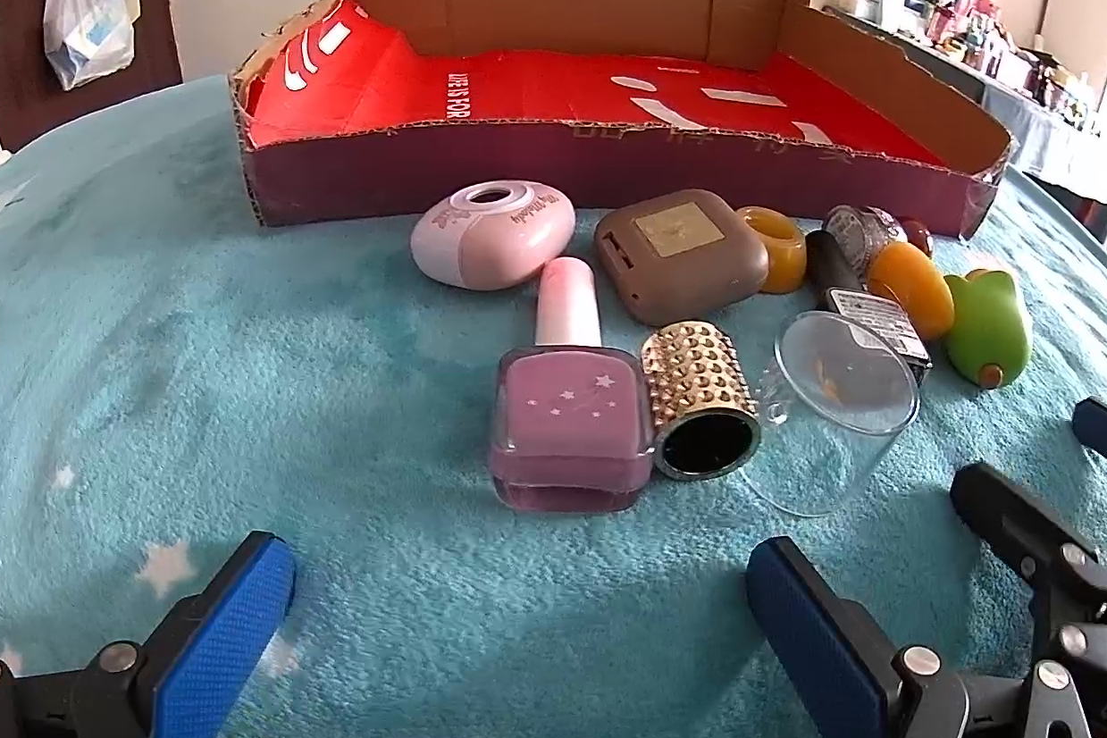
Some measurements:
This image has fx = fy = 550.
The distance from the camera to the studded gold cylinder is 0.113 m.
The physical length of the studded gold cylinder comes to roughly 0.039 m.
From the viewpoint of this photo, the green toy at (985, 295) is 0.141 m away.
